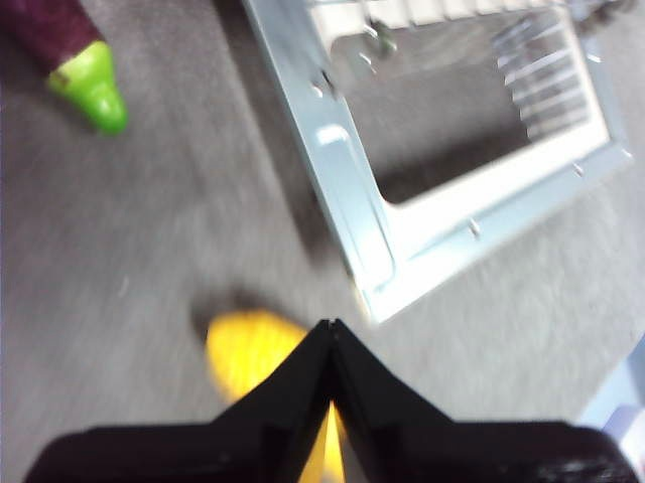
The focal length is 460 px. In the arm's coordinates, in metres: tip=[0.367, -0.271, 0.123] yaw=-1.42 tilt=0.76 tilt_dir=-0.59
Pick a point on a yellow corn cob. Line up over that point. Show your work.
Yellow corn cob: at (248, 348)
Going straight down, the gripper lands at: (231, 342)
Error right in the image ≈ 0.006 m
Error up in the image ≈ -0.002 m
Image right, in the arm's axes = (cos(yaw), sin(yaw)) = (cos(-1.42), sin(-1.42)) = (0.150, -0.989)
Image up, in the arm's axes = (-sin(yaw), cos(yaw)) = (0.989, 0.150)
Move = error right · image right + error up · image up = 0.006 · (0.150, -0.989) + (-0.002) · (0.989, 0.150) = (-0.001, -0.006) m
New position = tip + move = (0.367, -0.271) + (-0.001, -0.006) = (0.366, -0.277) m
Distance to move = √((-0.001)² + (-0.006)²) = 0.006 m
Already lined up (within 0.02 m)? 0.006 < 0.02, so yes
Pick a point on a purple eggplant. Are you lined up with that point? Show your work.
Purple eggplant: at (71, 39)
Going straight down, the gripper lands at: (231, 342)
Error right in the image ≈ -0.066 m
Error up in the image ≈ 0.111 m
Image right, in the arm's axes = (cos(yaw), sin(yaw)) = (cos(-1.42), sin(-1.42)) = (0.150, -0.989)
Image up, in the arm's axes = (-sin(yaw), cos(yaw)) = (0.989, 0.150)
Move = error right · image right + error up · image up = -0.066 · (0.150, -0.989) + 0.111 · (0.989, 0.150) = (0.100, 0.082) m
New position = tip + move = (0.367, -0.271) + (0.100, 0.082) = (0.467, -0.189) m
Distance to move = √(0.100² + 0.082²) = 0.129 m
Lined up (within 0.02 m)? 0.129 ≥ 0.02, so no
